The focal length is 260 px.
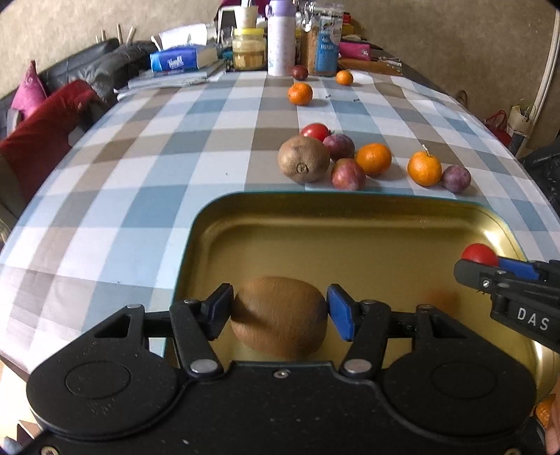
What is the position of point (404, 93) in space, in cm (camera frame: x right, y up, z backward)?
(27.9, 30.7, -49.3)

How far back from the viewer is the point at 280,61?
1.648 feet

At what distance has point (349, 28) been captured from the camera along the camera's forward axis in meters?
1.15

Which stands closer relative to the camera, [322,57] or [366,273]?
[366,273]

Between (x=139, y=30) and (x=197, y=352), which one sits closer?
(x=197, y=352)

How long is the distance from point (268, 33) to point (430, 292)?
58.2 cm

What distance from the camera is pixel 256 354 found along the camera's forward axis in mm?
157

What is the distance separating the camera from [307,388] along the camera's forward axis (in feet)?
0.17

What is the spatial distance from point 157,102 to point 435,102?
24.09 inches

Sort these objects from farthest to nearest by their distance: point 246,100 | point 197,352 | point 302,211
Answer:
point 246,100 > point 302,211 > point 197,352

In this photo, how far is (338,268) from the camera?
203mm

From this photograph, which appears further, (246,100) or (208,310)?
(246,100)

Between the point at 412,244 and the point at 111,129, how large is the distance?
508mm

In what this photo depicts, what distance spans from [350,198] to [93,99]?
65.1 centimetres

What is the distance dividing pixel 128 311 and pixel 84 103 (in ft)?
2.05

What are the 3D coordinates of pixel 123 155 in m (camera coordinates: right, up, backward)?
(-0.231, 0.105, -0.318)

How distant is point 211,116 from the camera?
38.6 cm

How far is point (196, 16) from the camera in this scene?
116.8 cm

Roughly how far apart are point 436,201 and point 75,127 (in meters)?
0.69

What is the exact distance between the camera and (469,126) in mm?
428

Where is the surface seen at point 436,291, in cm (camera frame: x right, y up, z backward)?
(13.1, -5.3, -18.9)

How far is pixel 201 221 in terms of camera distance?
201mm

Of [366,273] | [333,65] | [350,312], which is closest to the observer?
[350,312]
